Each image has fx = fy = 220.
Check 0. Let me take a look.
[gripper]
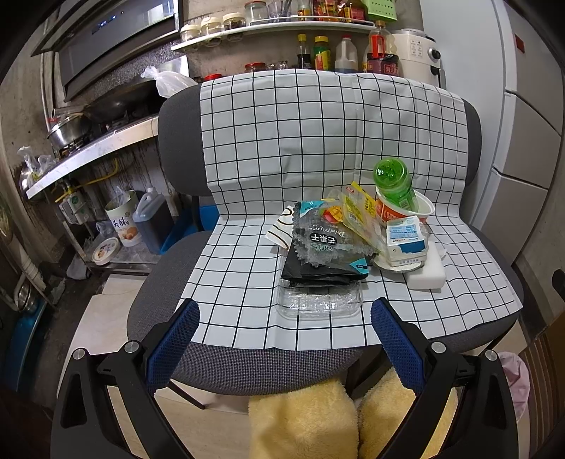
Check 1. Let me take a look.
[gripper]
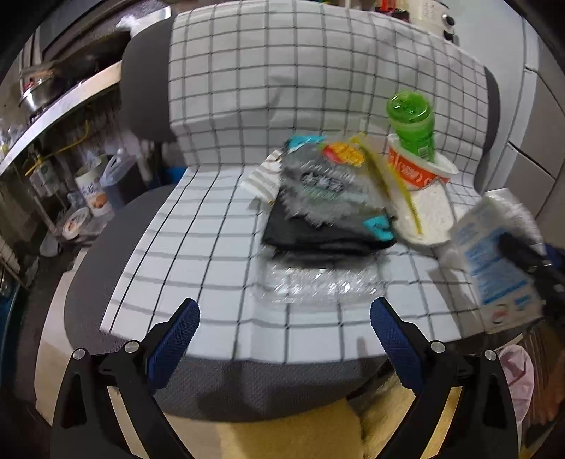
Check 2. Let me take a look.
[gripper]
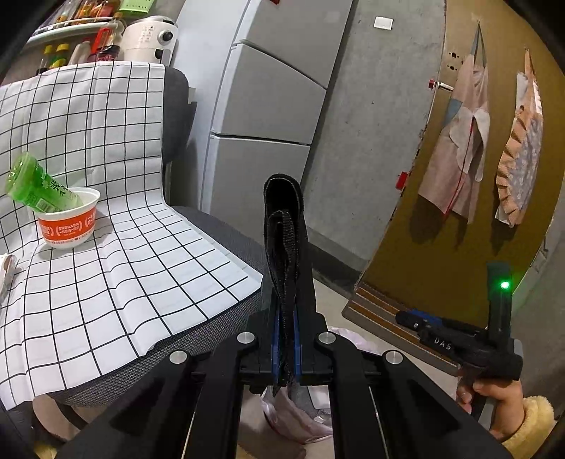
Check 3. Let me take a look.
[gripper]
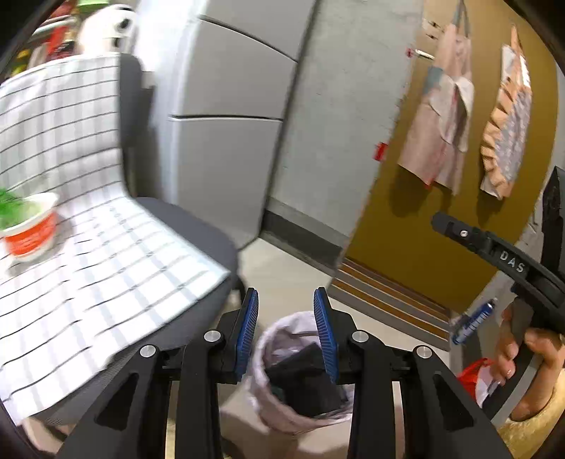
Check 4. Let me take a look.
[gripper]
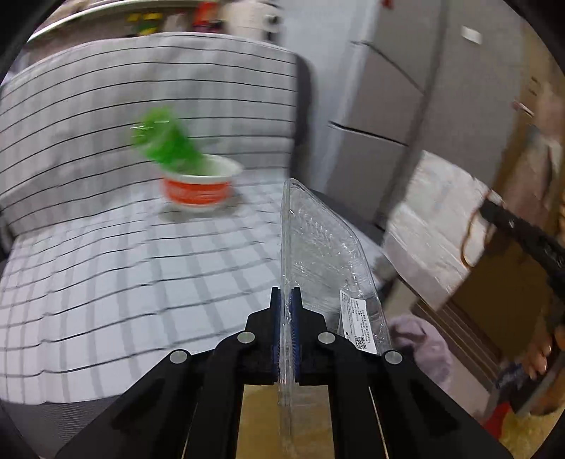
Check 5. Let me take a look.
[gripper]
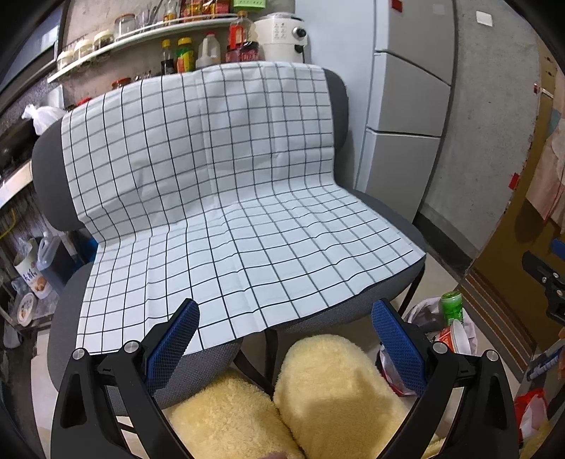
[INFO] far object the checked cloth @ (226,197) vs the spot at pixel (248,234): The checked cloth @ (226,197)
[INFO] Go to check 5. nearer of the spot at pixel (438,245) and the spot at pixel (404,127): The spot at pixel (404,127)
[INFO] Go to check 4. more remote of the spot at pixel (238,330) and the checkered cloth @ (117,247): The checkered cloth @ (117,247)
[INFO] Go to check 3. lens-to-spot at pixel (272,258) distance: 104 cm
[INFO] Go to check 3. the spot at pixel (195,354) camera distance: 6 cm
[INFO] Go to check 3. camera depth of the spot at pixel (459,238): 14 cm
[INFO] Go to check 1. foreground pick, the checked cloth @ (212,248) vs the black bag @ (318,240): The black bag
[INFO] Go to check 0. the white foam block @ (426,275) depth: 30 cm
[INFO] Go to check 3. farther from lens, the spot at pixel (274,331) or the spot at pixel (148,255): The spot at pixel (274,331)
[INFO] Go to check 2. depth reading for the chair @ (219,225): 40 cm
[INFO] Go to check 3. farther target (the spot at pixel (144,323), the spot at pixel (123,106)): The spot at pixel (123,106)
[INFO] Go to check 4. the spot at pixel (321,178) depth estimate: 64 cm
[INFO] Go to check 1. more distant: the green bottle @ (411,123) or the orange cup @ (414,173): The orange cup
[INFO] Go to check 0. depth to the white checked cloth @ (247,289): 36 cm
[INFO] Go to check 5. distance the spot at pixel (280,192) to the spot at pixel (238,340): 41 cm
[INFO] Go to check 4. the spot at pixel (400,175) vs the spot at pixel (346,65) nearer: The spot at pixel (346,65)
